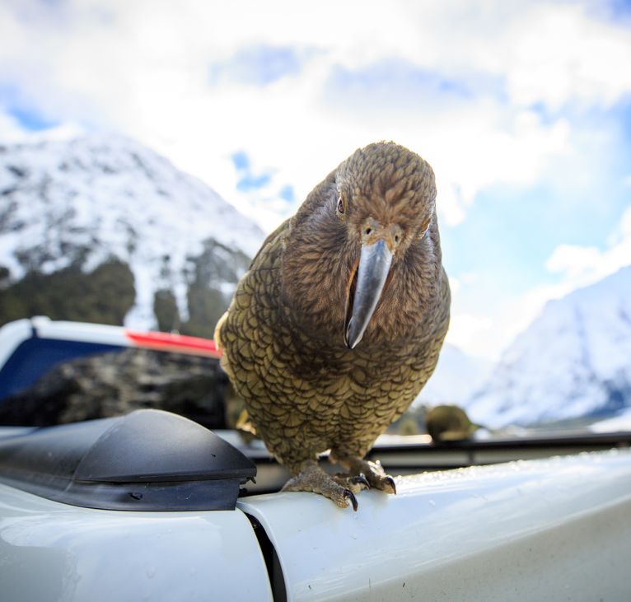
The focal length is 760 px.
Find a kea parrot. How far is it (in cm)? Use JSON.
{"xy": [341, 319], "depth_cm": 57.6}
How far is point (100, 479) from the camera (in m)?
0.408
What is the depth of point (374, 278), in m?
0.521
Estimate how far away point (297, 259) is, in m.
0.610
